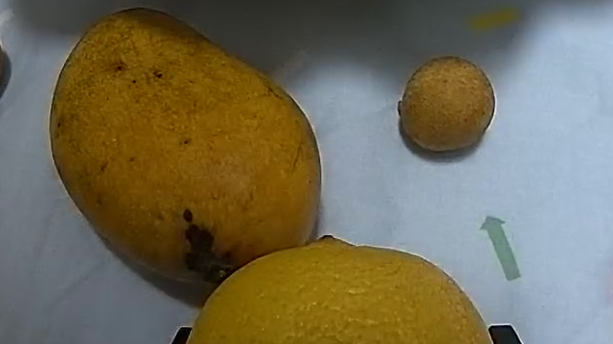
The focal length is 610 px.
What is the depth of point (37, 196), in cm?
13.7
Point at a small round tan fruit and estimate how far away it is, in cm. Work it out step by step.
Position in the image: (447, 100)
Opposite edges: (446, 56), (446, 151)
Size in pixels = 151 - 56 = 95 px
True size ~ 2.2 cm
Distance from the camera = focal length * true size / size in pixels = 610 * 2.2 / 95 = 14.1 cm
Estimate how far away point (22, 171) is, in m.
0.140
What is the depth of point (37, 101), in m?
0.149
